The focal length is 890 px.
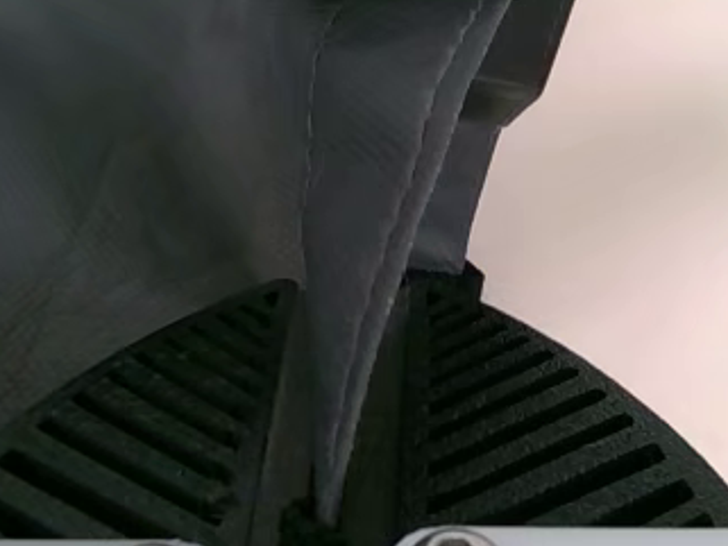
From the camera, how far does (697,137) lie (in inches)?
17.79

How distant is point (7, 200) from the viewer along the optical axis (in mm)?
232

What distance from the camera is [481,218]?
39.7 centimetres

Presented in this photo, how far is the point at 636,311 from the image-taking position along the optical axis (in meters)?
0.407

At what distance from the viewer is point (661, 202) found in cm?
43.1

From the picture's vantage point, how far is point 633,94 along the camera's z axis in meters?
0.446

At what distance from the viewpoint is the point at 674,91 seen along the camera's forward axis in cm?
45.6

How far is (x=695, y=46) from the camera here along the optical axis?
1.544ft

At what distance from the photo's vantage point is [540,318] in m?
0.391
